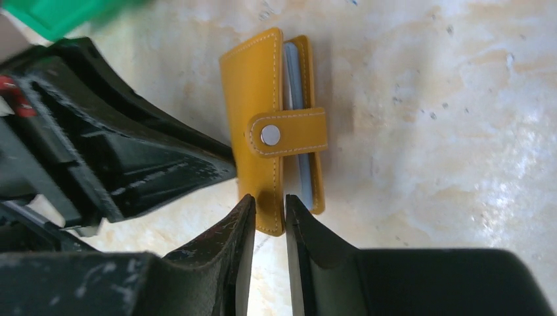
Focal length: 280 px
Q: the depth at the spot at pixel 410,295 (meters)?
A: 0.031 meters
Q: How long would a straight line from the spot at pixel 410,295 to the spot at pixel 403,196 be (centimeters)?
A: 14.7 centimeters
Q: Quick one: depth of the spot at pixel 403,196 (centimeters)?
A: 16.5 centimeters
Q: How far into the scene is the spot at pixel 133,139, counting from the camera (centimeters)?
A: 15.7 centimeters
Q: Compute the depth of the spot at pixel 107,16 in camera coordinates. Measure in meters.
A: 0.264 meters
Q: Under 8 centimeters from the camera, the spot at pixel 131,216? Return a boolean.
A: false
